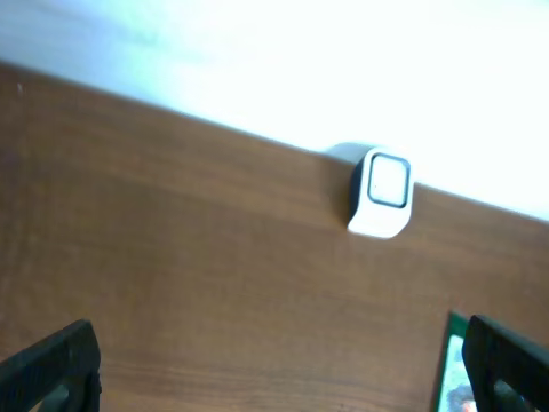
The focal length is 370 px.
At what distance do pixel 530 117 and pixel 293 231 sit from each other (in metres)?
0.395

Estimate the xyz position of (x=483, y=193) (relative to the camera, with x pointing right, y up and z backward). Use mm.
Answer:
(411, 24, -717)

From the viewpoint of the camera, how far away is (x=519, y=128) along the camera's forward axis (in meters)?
0.561

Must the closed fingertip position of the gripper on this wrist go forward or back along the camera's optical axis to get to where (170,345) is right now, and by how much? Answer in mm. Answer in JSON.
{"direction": "forward", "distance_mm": 379}

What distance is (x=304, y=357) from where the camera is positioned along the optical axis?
51.0 centimetres

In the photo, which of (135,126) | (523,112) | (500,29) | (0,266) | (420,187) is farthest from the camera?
(420,187)

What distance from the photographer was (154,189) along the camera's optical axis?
22.49 inches

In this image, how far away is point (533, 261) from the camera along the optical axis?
71.0 cm

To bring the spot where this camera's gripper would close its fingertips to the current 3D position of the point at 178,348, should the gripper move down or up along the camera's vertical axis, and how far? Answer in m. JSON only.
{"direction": "down", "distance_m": 0.148}

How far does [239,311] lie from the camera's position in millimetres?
516

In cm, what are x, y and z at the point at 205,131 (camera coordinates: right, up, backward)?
(-12.0, 13.0, -64.8)

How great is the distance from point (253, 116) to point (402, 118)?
0.242m

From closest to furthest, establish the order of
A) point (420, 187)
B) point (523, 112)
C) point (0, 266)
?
point (0, 266)
point (523, 112)
point (420, 187)

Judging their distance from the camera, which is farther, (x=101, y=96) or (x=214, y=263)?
(x=101, y=96)

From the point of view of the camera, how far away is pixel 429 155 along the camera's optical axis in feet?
2.110

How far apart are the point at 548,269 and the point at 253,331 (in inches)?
23.82

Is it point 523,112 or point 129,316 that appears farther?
point 523,112

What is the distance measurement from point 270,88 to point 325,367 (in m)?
0.416

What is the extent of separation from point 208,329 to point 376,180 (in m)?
0.340

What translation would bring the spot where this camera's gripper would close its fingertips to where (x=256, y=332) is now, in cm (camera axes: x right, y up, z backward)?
(-2.5, -14.0, -41.4)

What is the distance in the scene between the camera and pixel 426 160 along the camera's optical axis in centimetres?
65.9

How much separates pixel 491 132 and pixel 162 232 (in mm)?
530

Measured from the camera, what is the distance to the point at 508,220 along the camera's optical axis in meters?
0.745

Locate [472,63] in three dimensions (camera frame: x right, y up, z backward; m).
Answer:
(0.260, 0.186, -0.476)

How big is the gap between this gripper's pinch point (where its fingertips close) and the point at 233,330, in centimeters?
43.3

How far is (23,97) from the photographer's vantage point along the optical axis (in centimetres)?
58.7

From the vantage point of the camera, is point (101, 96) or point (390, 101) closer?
point (390, 101)
